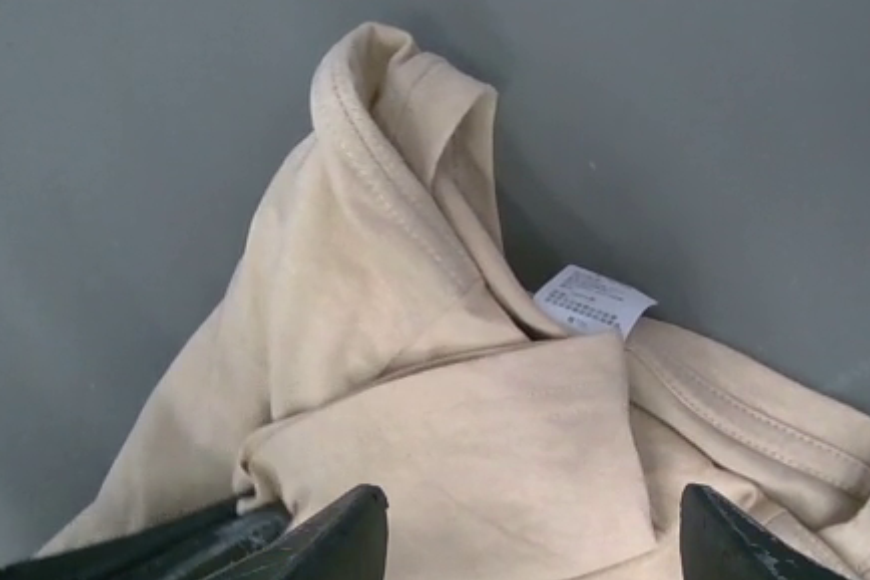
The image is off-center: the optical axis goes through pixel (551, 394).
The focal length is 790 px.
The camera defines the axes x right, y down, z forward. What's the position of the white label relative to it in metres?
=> [0.009, -0.028, 0.232]
